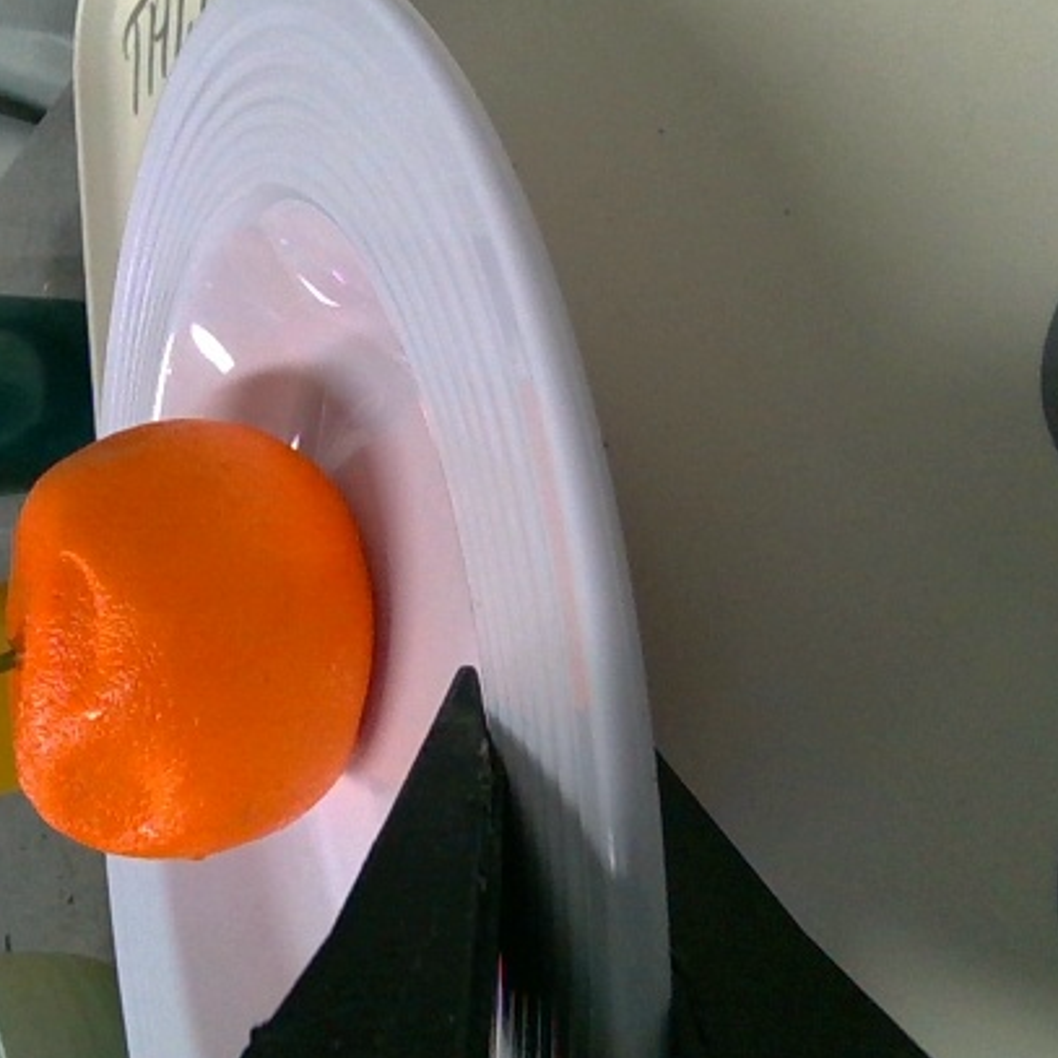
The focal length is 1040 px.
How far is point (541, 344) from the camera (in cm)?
6.9
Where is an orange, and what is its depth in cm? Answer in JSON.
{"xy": [188, 627], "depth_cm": 14.7}
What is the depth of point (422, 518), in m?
0.15
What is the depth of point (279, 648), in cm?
15.1
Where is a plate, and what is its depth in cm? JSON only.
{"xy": [539, 477], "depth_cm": 7.1}
